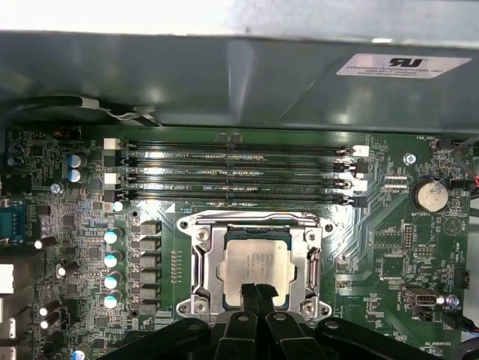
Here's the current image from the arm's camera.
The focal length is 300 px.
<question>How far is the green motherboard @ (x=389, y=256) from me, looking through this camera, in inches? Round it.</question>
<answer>From where the picture was taken, the green motherboard @ (x=389, y=256) is about 8 inches away.</answer>
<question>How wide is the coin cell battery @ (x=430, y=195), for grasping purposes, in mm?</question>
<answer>The true width of the coin cell battery @ (x=430, y=195) is 23 millimetres.</answer>
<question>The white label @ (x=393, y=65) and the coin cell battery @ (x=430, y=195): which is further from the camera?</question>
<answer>Ranking the white label @ (x=393, y=65) and the coin cell battery @ (x=430, y=195) by depth, the farther comes out as the coin cell battery.</answer>
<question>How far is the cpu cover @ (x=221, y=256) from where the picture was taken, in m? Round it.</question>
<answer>The distance between the lens and the cpu cover @ (x=221, y=256) is 0.19 metres.</answer>
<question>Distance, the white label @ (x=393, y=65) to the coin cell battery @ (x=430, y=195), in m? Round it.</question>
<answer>Measured point to point, the white label @ (x=393, y=65) and the coin cell battery @ (x=430, y=195) are 0.14 metres apart.</answer>
